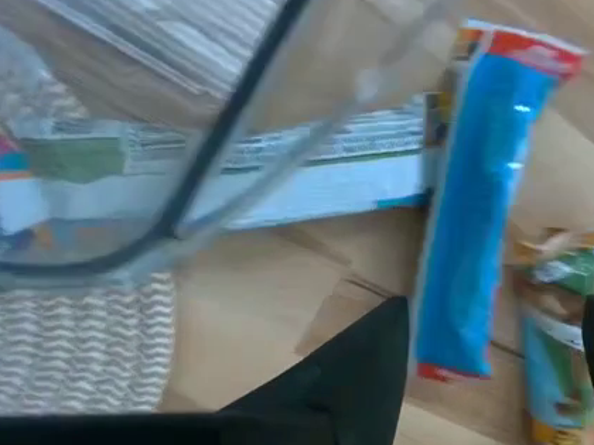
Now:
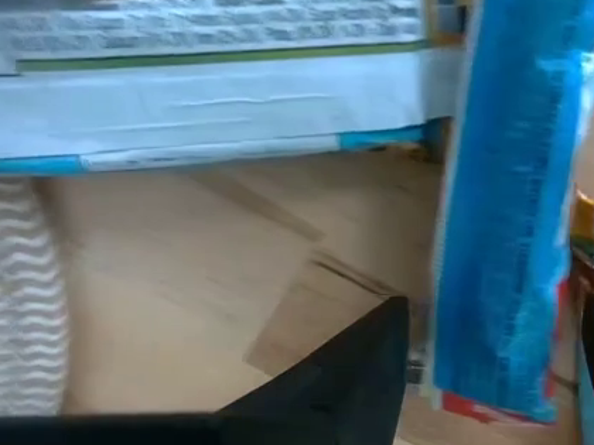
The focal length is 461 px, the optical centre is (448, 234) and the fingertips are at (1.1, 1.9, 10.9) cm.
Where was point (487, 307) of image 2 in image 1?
[453, 301]
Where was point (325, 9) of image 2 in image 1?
[374, 134]
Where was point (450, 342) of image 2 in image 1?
[428, 327]
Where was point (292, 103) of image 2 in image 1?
[351, 186]
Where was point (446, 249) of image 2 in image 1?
[428, 267]
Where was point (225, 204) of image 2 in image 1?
[291, 245]
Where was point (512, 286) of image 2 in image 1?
[468, 287]
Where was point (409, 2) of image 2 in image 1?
[419, 127]
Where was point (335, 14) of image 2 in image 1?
[378, 137]
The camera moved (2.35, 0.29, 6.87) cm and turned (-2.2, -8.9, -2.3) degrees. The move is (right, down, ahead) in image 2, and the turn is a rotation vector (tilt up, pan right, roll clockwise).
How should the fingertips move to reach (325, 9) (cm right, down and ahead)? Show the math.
Same point in image 1: (374, 134)
Lens distortion: small
Without the rotation = (374, 134) rotated by (2.2, 8.9, 2.3) degrees = (450, 115)
Shift in x = 450 − 325 = 125 px
Pixels from centre = 450 − 448 = 2 px
Depth = (focal length × move right − pixels from centre × move ahead) / shift = (461 × 2.35 − 2 × 6.87) / 125 = (1083.35 − 13.74) / 125 = 1069.61 / 125 = 8.6 cm
Right of the camera = (x − centre x) × depth / focal length = (325 − 448) × 8.6 / 461 = -2.3 cm
Down from the camera = (y − centre y) × depth / focal length = (9 − 234) × 8.6 / 461 = -4.2 cm
From the fingertips = (right, down, depth) − fingertips = (-2.3, -4.2, 8.6) − (1.1, 1.9, 10.9) = (-3.4, -6.1, -2.3) cm
Between the fingers? no
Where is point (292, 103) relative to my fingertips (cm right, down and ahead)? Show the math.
Same point in image 1: (351, 186)
Lens distortion: small
Without the rotation = (351, 186) rotated by (2.2, 8.9, 2.3) degrees = (426, 167)
Shift in x = 426 − 292 = 134 px
Pixels from centre = 426 − 448 = -22 px
Depth = (focal length × move right − pixels from centre × move ahead) / shift = (461 × 2.35 − (-22) × 6.87) / 134 = (1083.35 − (-151.14)) / 134 = 1234.49 / 134 = 9.2 cm
Right of the camera = (x − centre x) × depth / focal length = (292 − 448) × 9.2 / 461 = -3.1 cm
Down from the camera = (y − centre y) × depth / focal length = (103 − 234) × 9.2 / 461 = -2.6 cm
From the fingertips = (right, down, depth) − fingertips = (-3.1, -2.6, 9.2) − (1.1, 1.9, 10.9) = (-4.2, -4.5, -1.7) cm
Between the fingers? no
